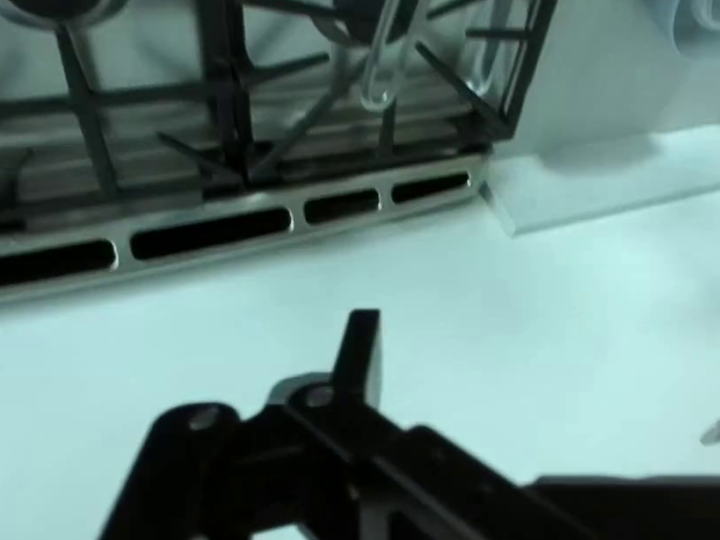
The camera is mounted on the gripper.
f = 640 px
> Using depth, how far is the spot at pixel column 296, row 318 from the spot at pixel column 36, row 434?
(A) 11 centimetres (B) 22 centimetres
(B) 22 centimetres
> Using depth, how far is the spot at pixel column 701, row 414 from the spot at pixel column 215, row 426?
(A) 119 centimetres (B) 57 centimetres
(B) 57 centimetres
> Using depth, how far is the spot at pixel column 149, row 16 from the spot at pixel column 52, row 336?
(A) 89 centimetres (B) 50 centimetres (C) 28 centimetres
(C) 28 centimetres
